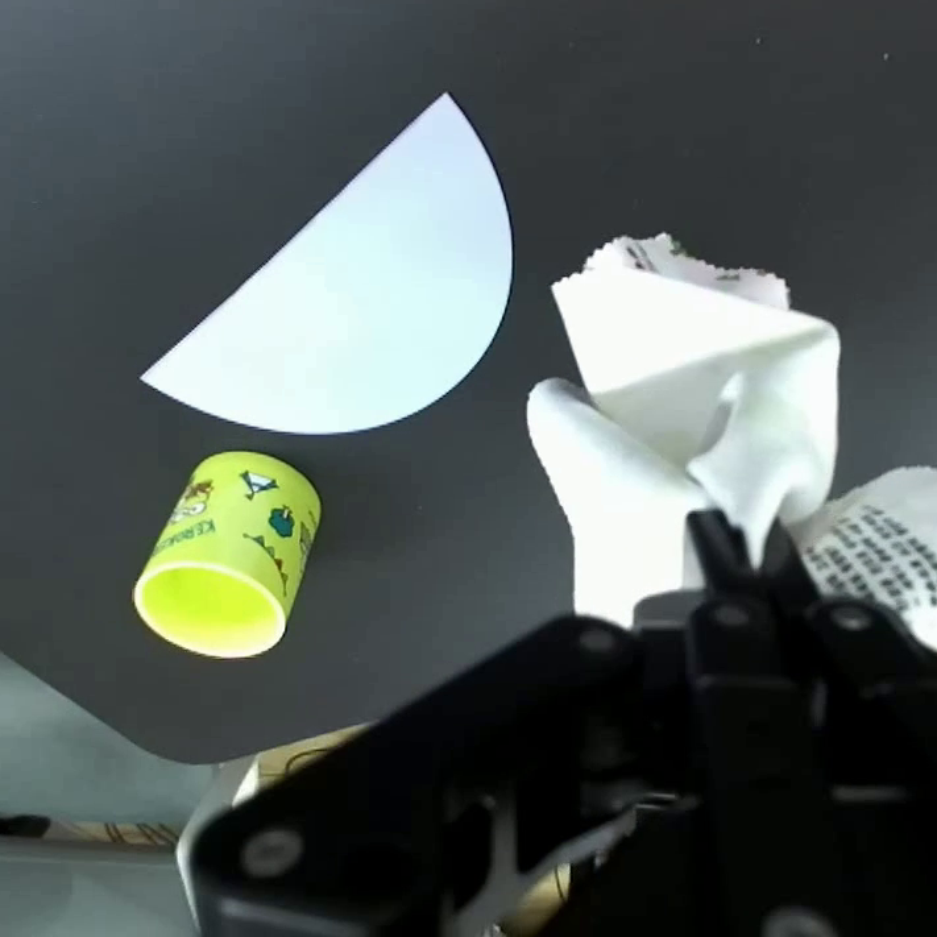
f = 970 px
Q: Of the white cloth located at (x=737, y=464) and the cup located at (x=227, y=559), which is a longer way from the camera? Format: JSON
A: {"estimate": "cup"}
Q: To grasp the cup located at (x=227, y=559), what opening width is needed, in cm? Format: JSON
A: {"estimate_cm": 8.4}
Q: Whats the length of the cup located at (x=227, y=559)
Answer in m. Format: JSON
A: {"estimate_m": 0.126}
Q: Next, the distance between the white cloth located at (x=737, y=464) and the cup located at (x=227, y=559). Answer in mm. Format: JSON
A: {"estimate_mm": 442}
